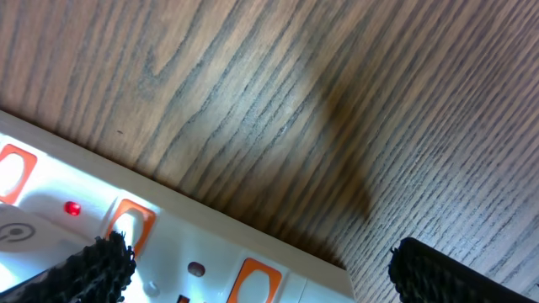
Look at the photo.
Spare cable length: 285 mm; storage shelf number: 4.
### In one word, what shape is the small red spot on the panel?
Round

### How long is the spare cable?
The spare cable is 285 mm long.

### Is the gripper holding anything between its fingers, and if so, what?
Nothing between its fingers

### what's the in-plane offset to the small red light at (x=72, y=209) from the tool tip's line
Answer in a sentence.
The in-plane displacement between the gripper axis and the small red light at (x=72, y=209) amounts to 7.6 cm left and 0.6 cm up.

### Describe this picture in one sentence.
A wrist camera looks down at a wood-grain surface with a white panel bearing orange-framed parts and a red dot at the lower left, and two black textured gripper tips at the bottom.

